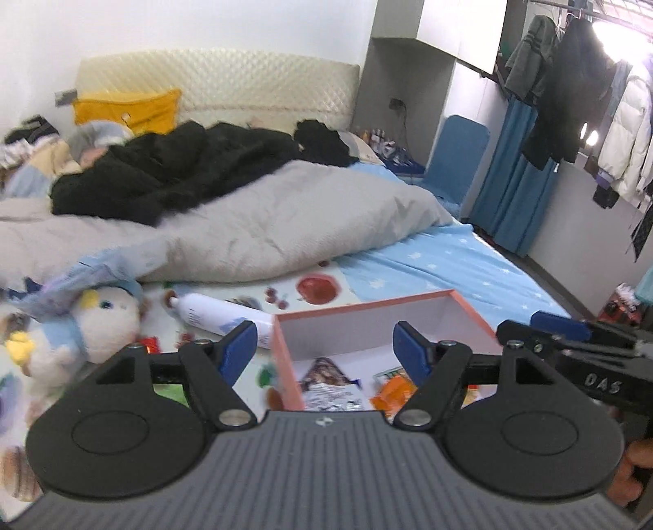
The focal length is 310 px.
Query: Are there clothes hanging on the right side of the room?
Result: Yes, there are.
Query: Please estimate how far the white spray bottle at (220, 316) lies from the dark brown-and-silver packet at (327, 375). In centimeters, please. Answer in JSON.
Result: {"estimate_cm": 19.7}
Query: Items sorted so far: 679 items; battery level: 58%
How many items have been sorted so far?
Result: So far, 679 items have been sorted.
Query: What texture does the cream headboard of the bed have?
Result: It has a quilted, padded diamond-like texture.
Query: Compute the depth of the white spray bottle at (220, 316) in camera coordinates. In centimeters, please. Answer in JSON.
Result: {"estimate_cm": 47.6}
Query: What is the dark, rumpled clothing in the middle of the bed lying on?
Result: The grey duvet
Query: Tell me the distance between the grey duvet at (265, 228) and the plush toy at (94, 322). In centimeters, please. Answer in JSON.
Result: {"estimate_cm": 42.5}
